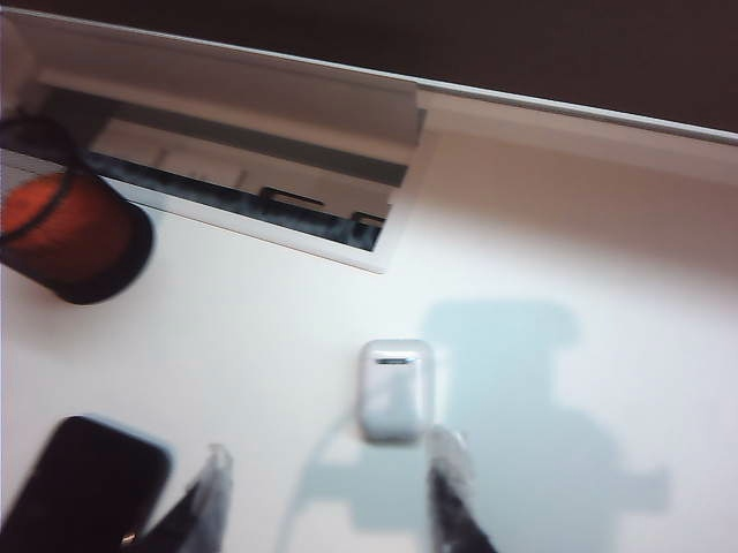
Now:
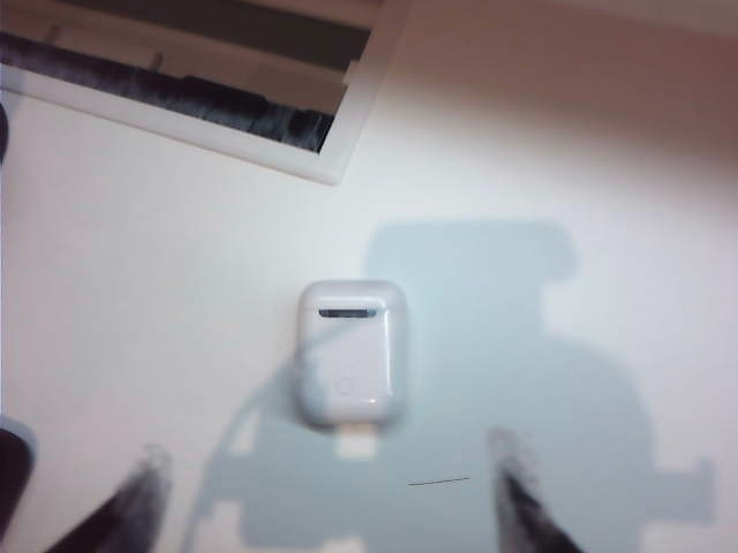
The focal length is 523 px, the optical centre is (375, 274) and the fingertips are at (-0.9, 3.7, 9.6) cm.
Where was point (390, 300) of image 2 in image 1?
[422, 353]
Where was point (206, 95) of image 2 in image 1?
[294, 212]
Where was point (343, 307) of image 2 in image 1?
[390, 357]
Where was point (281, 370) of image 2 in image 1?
[347, 403]
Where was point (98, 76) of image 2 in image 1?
[218, 198]
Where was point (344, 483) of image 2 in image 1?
[392, 483]
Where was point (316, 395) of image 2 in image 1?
[371, 420]
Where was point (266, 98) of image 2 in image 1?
[335, 214]
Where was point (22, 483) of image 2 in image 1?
[161, 481]
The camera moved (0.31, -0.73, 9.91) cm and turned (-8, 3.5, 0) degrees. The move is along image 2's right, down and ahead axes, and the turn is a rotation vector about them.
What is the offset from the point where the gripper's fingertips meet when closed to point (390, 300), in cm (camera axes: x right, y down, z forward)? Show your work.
In image 1: (422, 353)
Lens distortion: small
Corrected for the turn = (422, 353) rotated by (8, -3.5, 0) degrees = (390, 279)
Disparity in y = 279 - 300 = -21 px
Pixels from centre = 279 - 274 = 5 px
Depth = (focal length * move down - pixels from centre * move ahead) / disparity = (523 * (-0.73) - 5 * 9.91) / (-21) = (-381.79 - 49.55) / (-21) = -431.34 / (-21) = 20.5 cm
Right of the camera = (x - centre x) * depth / focal length = (390 - 375) * 20.5 / 523 = 0.6 cm
Down from the camera = (y - centre y) * depth / focal length = (300 - 274) * 20.5 / 523 = 1.0 cm
Offset = (right, down, depth) - fingertips = (0.6, 1.0, 20.5) - (-0.9, 3.7, 9.6) = (1.5, -2.7, 10.9) cm
Is that point where the fingertips would close? no
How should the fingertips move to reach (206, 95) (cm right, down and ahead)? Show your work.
In image 1: (294, 212)
Lens distortion: small
Corrected for the turn = (294, 212) rotated by (8, -3.5, 0) degrees = (258, 135)
Disparity in x = 258 - 206 = 52 px
Pixels from centre = 258 - 375 = -117 px
Depth = (focal length * move right - pixels from centre * move ahead) / disparity = (523 * 0.31 - (-117) * 9.91) / 52 = (162.13 - (-1159.47)) / 52 = 1321.6 / 52 = 25.4 cm
Right of the camera = (x - centre x) * depth / focal length = (206 - 375) * 25.4 / 523 = -8.2 cm
Down from the camera = (y - centre y) * depth / focal length = (95 - 274) * 25.4 / 523 = -8.7 cm
Offset = (right, down, depth) - fingertips = (-8.2, -8.7, 25.4) - (-0.9, 3.7, 9.6) = (-7.3, -12.4, 15.8) cm
Is that point where the fingertips would close? no
